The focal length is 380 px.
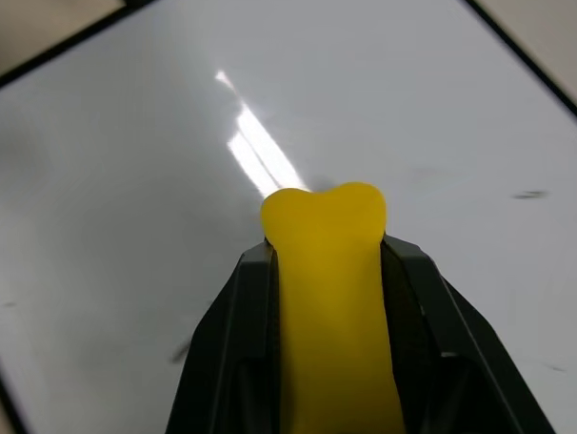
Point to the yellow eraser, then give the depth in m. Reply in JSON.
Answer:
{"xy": [331, 315], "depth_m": 0.081}

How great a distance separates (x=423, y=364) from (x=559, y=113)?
120mm

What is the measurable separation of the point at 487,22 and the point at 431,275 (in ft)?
0.384

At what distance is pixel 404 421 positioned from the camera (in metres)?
0.076

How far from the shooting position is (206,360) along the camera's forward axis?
0.063m

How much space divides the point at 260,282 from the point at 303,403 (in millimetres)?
28

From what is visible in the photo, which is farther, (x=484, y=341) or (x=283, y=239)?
(x=283, y=239)

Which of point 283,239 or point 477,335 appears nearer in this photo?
point 477,335

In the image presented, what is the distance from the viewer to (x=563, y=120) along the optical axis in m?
0.134

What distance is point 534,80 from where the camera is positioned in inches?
5.42

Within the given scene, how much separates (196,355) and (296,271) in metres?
0.032

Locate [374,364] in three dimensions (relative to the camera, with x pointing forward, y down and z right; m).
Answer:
(0.078, 0.031, 0.018)

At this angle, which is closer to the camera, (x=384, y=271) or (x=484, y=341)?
(x=484, y=341)

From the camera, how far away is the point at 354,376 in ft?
0.252

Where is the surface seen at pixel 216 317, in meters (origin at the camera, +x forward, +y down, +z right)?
(0.072, 0.019, -0.014)

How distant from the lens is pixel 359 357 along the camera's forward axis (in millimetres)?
78

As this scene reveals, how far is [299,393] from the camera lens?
79mm

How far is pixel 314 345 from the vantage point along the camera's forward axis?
0.260 ft
